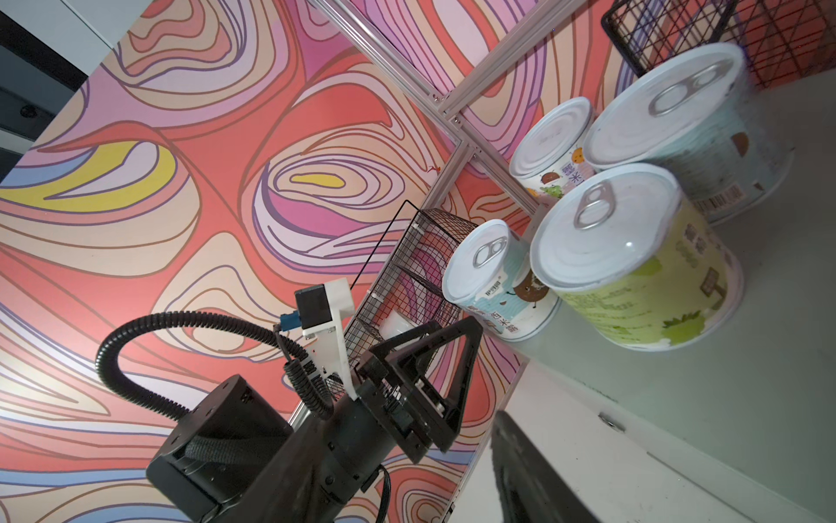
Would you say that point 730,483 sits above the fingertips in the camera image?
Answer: No.
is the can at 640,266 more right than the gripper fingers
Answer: yes
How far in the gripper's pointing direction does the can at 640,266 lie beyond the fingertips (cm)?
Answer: About 5.0 cm, forward only.
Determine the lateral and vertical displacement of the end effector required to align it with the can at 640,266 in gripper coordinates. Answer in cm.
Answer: The gripper should go 10.6 cm right and 2.8 cm up.
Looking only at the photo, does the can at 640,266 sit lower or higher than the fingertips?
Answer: The can at 640,266 is higher in the photo.
